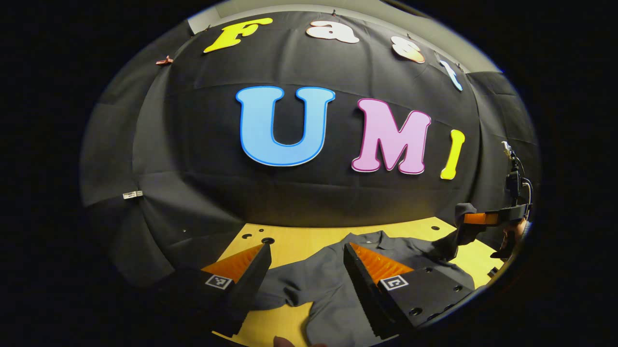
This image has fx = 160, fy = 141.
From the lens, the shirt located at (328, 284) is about three hundred sixteen millimetres away.
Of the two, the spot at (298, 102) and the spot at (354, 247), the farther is the spot at (298, 102).
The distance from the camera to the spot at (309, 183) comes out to five hundred fifty-two millimetres.
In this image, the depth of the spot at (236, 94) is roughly four hundred ten millimetres.
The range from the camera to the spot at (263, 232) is six hundred two millimetres.
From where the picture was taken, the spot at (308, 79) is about four hundred twenty-five millimetres away.
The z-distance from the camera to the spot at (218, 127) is four hundred forty-one millimetres.
